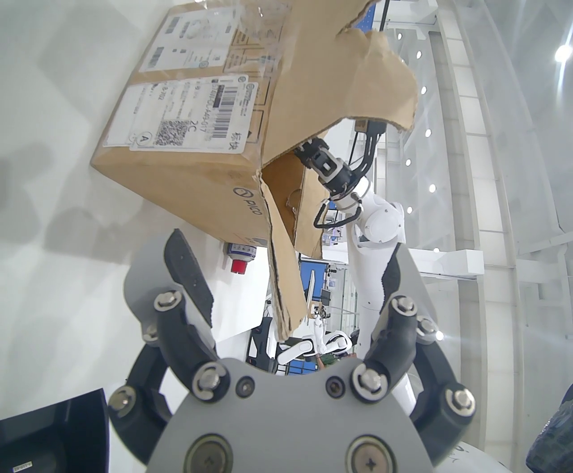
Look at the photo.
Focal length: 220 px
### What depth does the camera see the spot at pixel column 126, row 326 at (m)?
0.24 meters

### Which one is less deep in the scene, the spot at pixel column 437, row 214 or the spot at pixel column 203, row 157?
the spot at pixel column 203, row 157

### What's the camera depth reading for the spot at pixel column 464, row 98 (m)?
5.00 meters

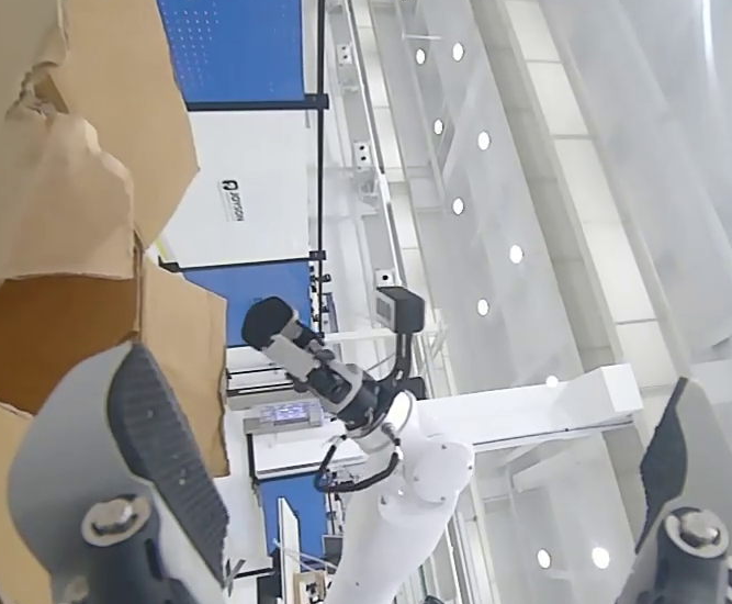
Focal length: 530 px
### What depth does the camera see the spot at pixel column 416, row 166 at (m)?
7.76 meters

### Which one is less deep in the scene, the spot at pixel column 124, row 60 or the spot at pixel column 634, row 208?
the spot at pixel column 124, row 60

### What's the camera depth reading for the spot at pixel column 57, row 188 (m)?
0.20 meters

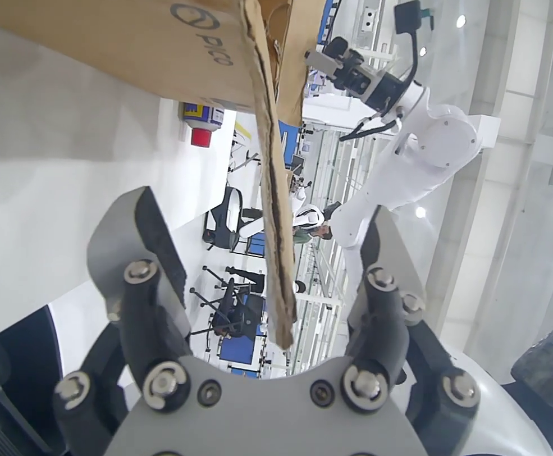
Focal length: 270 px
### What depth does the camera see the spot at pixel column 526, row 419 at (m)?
0.35 meters

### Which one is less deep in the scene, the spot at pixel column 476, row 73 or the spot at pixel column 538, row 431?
the spot at pixel column 538, row 431

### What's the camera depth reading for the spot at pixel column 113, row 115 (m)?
0.26 meters

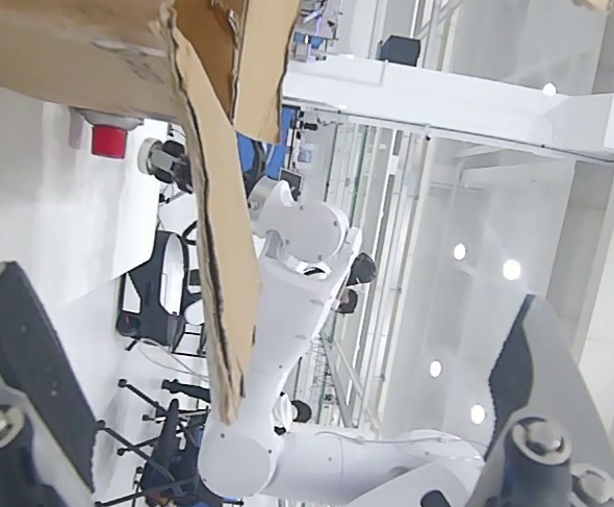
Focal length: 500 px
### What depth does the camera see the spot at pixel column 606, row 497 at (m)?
0.08 meters

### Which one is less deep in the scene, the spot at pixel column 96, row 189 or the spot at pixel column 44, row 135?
the spot at pixel column 44, row 135

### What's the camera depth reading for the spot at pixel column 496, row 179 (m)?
6.52 meters

